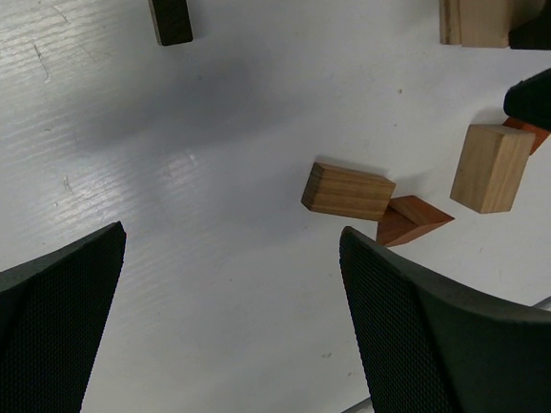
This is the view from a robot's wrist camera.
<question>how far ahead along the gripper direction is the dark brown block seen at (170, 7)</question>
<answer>Approximately 8.3 cm.</answer>
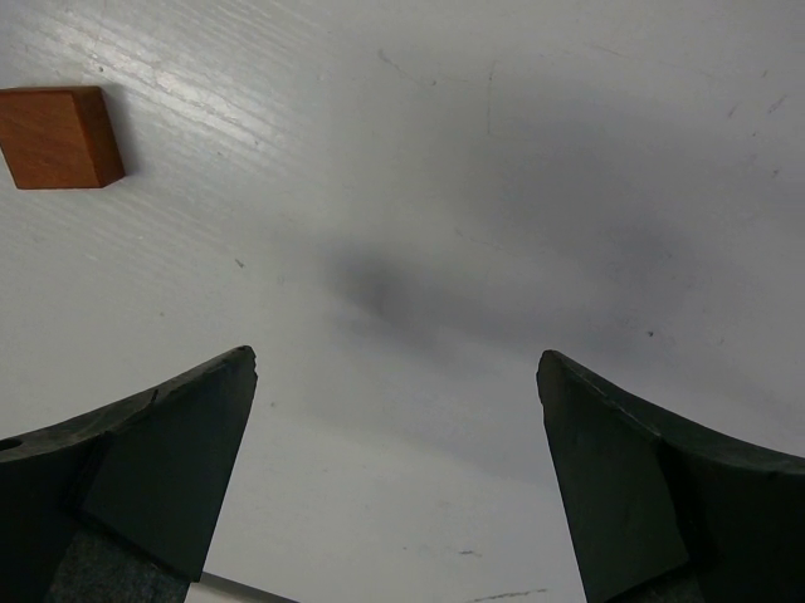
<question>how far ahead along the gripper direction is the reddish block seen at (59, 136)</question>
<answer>Approximately 5.4 cm.</answer>
